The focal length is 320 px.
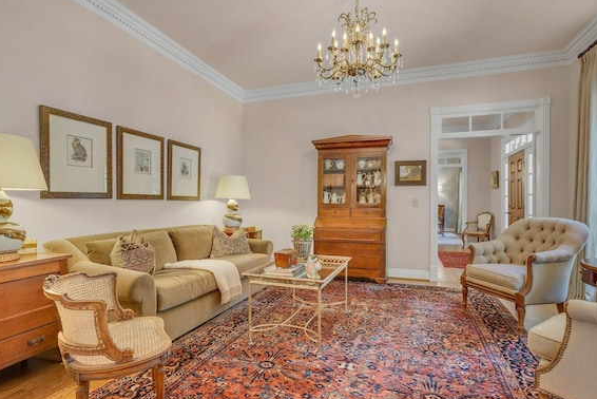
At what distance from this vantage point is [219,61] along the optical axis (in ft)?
13.8

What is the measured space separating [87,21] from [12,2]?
0.57 meters

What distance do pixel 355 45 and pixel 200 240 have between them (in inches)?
99.7

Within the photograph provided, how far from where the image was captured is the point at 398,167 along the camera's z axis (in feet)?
15.1

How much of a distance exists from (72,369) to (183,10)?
10.2ft

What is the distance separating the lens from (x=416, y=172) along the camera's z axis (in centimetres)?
451

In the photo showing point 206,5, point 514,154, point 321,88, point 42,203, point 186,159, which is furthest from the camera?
point 514,154

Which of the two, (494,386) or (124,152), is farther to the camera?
(124,152)

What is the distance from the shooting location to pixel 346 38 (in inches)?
98.6

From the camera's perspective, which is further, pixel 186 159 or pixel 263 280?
pixel 186 159

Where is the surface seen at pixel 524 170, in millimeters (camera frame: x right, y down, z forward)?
(3793, -484, 5346)

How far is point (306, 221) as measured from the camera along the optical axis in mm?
4995

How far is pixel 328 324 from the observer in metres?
2.81

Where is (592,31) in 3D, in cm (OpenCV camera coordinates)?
(311, -178, 340)

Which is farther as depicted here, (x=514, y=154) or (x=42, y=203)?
(x=514, y=154)

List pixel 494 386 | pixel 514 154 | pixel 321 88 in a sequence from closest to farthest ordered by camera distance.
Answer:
pixel 494 386
pixel 321 88
pixel 514 154

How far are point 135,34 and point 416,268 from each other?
4.44 m

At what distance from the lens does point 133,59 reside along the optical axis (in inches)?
129

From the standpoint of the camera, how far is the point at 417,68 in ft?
14.5

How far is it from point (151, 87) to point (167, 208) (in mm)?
1355

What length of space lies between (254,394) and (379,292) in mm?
2330

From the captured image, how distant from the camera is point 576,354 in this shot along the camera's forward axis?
4.49 feet

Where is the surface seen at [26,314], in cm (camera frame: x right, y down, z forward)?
(-163, 69, 189)
